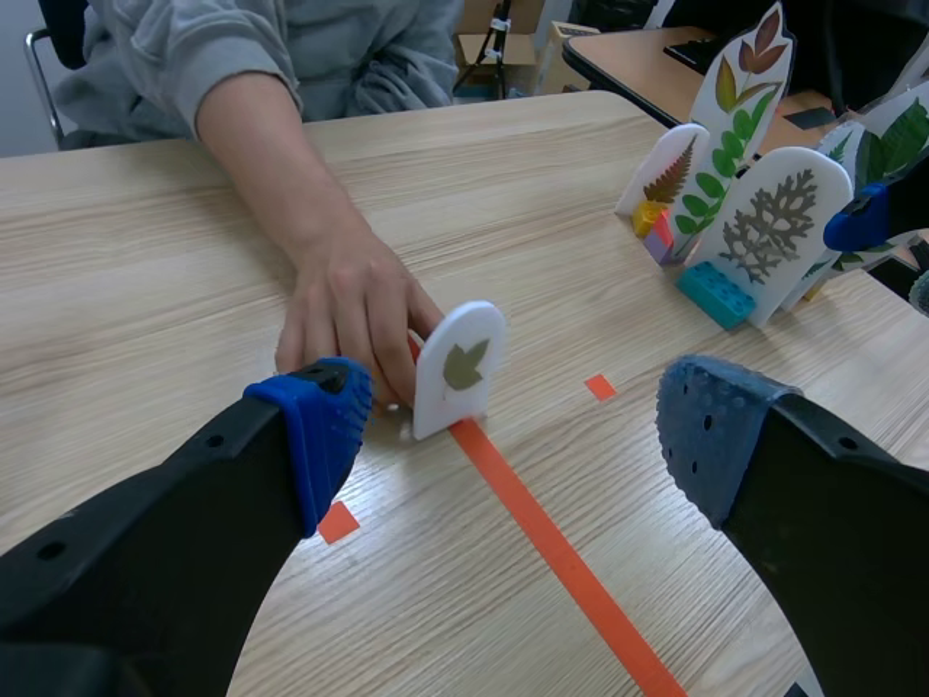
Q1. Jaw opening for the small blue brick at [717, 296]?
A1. 3.6 cm

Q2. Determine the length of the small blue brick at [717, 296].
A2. 6.9 cm

